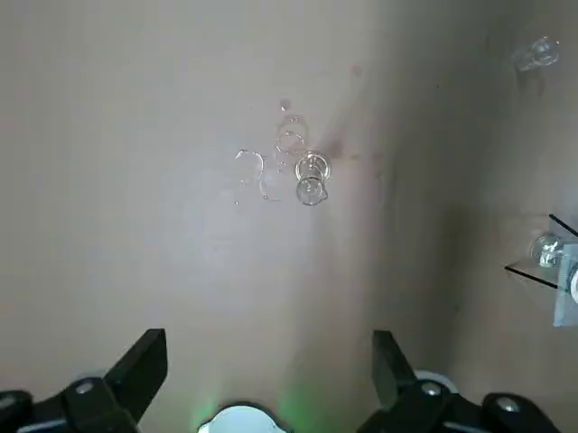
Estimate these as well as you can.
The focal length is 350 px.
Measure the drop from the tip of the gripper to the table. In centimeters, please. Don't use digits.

Forty-six centimetres

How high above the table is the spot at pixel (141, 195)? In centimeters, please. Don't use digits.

Zero centimetres

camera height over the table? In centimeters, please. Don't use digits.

Sixty centimetres

